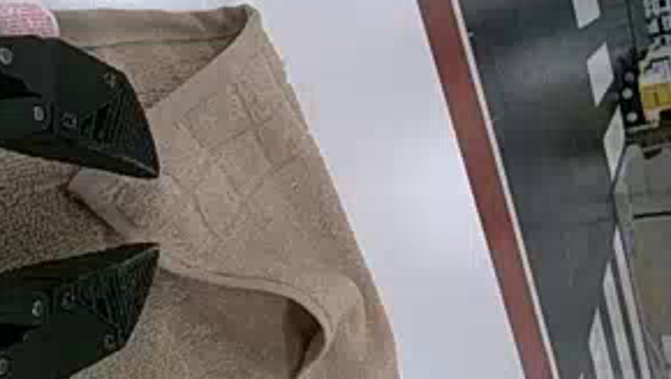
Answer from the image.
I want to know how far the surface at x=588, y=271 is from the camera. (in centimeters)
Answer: 447.5
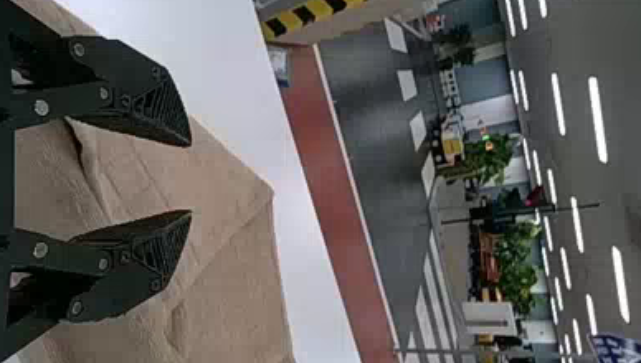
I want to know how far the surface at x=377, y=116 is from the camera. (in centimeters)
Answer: 447.2
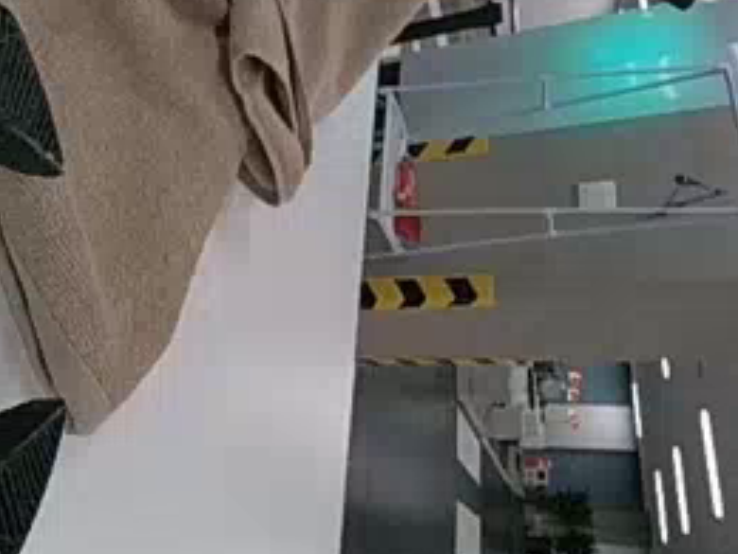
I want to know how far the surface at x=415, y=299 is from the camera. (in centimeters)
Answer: 237.4
